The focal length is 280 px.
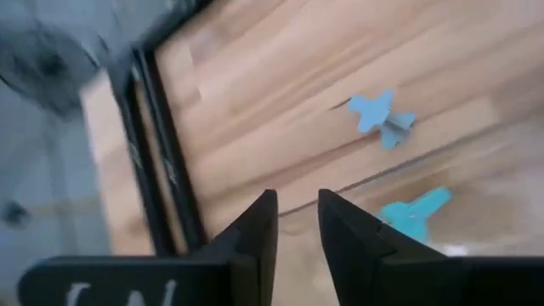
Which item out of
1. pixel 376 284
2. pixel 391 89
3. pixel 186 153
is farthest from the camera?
pixel 186 153

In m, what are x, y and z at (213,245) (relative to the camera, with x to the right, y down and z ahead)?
(-0.014, 0.021, 0.064)

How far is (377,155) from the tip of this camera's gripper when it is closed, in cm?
16.3

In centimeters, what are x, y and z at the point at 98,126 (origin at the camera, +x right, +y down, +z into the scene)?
(-29.8, -5.0, 46.2)

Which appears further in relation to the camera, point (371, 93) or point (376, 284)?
point (371, 93)

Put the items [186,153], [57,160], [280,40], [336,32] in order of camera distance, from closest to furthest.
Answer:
1. [336,32]
2. [280,40]
3. [186,153]
4. [57,160]

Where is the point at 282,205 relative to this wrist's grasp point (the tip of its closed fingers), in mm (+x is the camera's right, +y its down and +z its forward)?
(-1, 33, 181)

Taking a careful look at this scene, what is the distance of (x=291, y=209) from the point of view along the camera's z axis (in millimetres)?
285

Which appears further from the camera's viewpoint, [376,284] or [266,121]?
[266,121]

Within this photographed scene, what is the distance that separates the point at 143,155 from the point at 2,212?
9.358 ft

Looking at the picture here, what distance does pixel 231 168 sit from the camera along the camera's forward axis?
0.325m

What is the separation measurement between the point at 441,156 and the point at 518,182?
2.05 inches

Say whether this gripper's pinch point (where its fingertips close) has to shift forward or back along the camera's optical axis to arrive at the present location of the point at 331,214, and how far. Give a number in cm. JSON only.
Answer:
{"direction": "back", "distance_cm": 2.2}

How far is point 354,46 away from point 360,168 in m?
0.117

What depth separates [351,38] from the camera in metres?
0.265

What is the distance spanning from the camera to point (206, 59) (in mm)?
352

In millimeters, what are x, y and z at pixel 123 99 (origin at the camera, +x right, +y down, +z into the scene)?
(-220, -82, 399)

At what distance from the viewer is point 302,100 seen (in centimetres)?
28.6

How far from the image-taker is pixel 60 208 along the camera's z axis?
1.955m

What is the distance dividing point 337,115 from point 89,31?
7.509 feet

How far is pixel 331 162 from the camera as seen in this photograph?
0.268 metres

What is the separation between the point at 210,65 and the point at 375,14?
0.655ft

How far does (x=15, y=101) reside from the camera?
245.9 cm

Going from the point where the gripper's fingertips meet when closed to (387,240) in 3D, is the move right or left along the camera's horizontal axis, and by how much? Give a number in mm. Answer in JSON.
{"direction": "right", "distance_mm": 17}

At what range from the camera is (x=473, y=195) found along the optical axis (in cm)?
21.1

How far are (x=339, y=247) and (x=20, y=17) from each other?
3665 millimetres

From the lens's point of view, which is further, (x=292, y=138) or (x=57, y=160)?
(x=57, y=160)
